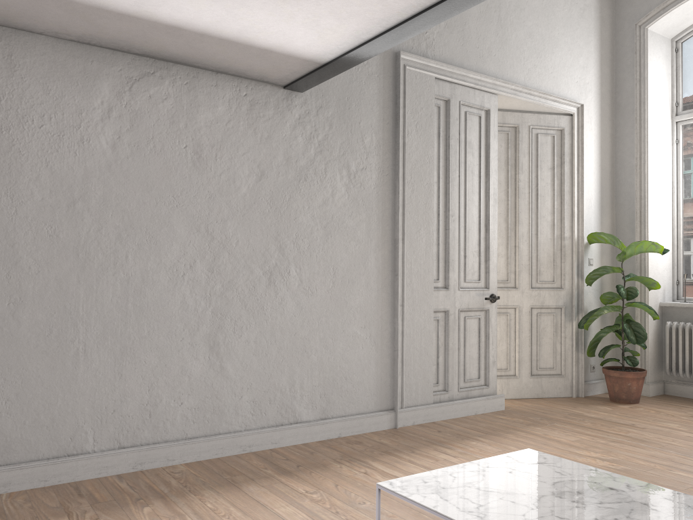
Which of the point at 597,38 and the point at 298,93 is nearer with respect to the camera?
the point at 298,93

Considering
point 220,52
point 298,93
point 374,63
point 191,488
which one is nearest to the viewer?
point 191,488

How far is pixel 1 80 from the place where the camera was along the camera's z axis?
3.18 meters

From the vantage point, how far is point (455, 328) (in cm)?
506

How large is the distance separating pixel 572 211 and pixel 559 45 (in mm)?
1636

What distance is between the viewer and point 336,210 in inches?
172

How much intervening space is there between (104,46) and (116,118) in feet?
1.33

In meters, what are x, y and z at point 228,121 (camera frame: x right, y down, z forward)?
(-0.77, -0.94, 3.91)

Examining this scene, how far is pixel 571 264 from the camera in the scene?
19.6 ft

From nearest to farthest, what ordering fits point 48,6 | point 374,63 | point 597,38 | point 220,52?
point 48,6, point 220,52, point 374,63, point 597,38

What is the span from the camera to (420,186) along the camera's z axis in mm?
4840

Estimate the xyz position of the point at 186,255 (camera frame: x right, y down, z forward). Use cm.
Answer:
(-100, -6, 374)

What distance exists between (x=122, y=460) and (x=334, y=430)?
4.82 feet

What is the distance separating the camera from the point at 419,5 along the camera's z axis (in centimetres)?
290

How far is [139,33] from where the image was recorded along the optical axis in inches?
128

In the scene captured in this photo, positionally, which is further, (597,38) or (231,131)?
(597,38)

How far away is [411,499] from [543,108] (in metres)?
4.78

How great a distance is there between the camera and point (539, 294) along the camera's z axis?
5.89 m

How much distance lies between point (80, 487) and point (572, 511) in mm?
2562

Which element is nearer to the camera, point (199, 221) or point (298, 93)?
point (199, 221)

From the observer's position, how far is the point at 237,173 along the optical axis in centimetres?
394

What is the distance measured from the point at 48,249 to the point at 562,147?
4778 millimetres

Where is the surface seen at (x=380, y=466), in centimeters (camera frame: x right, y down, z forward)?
(21, 123, 366)
